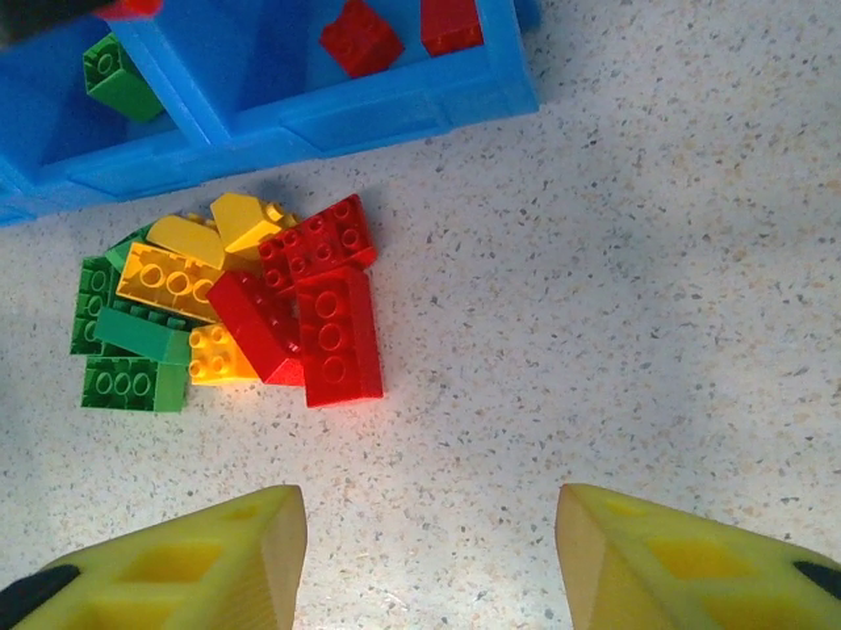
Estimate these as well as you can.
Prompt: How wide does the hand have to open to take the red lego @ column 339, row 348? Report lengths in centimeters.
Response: approx. 4 cm

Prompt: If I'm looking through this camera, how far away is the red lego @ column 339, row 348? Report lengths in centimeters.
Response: approx. 24 cm

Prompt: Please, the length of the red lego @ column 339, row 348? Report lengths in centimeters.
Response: approx. 6 cm

